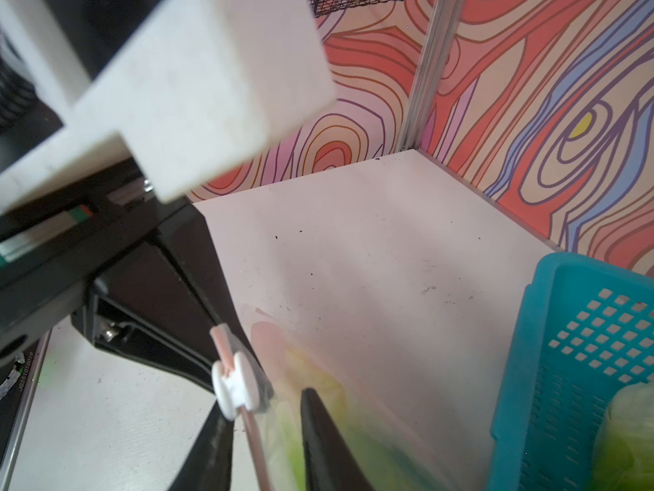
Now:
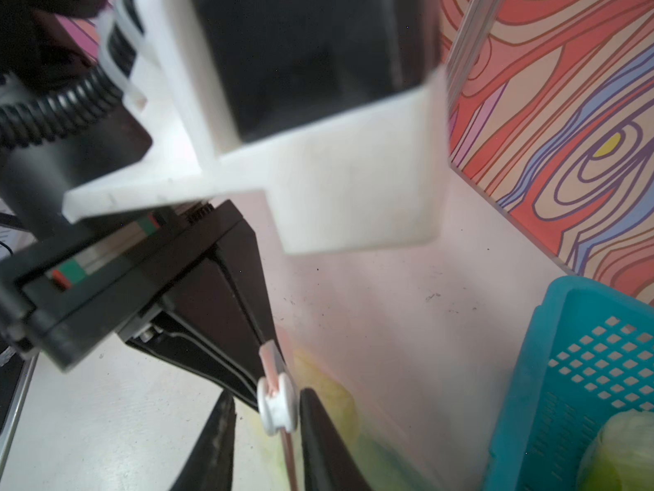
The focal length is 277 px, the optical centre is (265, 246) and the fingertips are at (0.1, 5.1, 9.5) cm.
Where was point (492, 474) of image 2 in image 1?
[496, 458]
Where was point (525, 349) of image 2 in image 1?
[518, 329]
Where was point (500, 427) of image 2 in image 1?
[499, 408]
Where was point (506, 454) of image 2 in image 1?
[509, 436]
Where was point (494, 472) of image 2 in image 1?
[498, 456]
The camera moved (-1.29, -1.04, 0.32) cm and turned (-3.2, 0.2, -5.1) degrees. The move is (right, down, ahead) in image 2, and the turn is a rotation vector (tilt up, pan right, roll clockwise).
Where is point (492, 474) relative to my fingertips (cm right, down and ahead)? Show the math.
Same point in image 1: (496, 458)
Lens distortion: small
With the camera's turn undone = (496, 458) rotated by (3.2, -0.2, 5.1) degrees = (467, 452)
Disparity in x = 467 - 492 = -25 px
Pixels from centre = 467 - 265 = 202 px
Depth = (focal length * move right - pixels from centre * move ahead) / disparity = (277 * (-1.29) - 202 * 0.32) / (-25) = (-357.33 - 64.64) / (-25) = -421.97 / (-25) = 16.9 cm
Right of the camera ≈ 13.9 cm
Down from the camera ≈ 13.0 cm
Offset = (right, down, depth) - fingertips = (13.9, 13.0, 16.9) - (0.1, 5.1, 9.5) = (13.8, 7.9, 7.4) cm
If I closed now, would that point be between the fingertips? no
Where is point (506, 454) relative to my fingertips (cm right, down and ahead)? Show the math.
Same point in image 1: (509, 436)
Lens distortion: small
With the camera's turn undone = (509, 436) rotated by (3.2, -0.2, 5.1) degrees = (482, 433)
Disparity in x = 482 - 506 = -24 px
Pixels from centre = 482 - 265 = 217 px
Depth = (focal length * move right - pixels from centre * move ahead) / disparity = (277 * (-1.29) - 217 * 0.32) / (-24) = (-357.33 - 69.44) / (-24) = -426.77 / (-24) = 17.8 cm
Right of the camera ≈ 15.6 cm
Down from the camera ≈ 12.5 cm
Offset = (right, down, depth) - fingertips = (15.6, 12.5, 17.8) - (0.1, 5.1, 9.5) = (15.5, 7.4, 8.3) cm
If I closed now, would that point be between the fingertips? no
